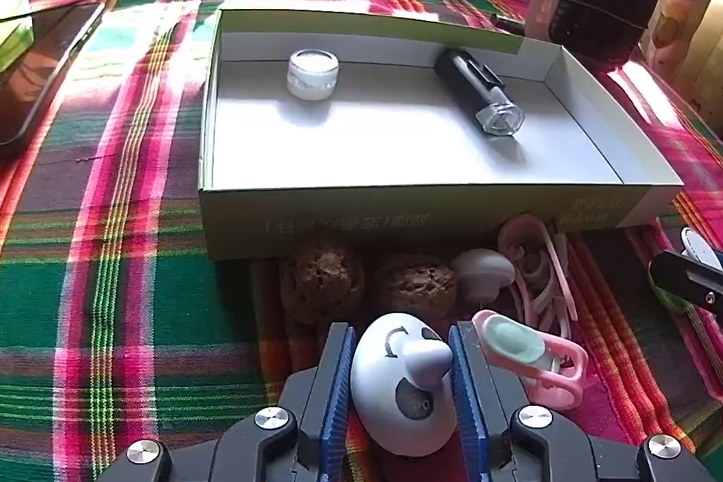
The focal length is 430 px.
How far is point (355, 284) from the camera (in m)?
0.133
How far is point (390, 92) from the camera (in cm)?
24.5
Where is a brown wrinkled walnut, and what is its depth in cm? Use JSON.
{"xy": [321, 279], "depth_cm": 12.6}
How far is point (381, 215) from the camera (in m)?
0.150
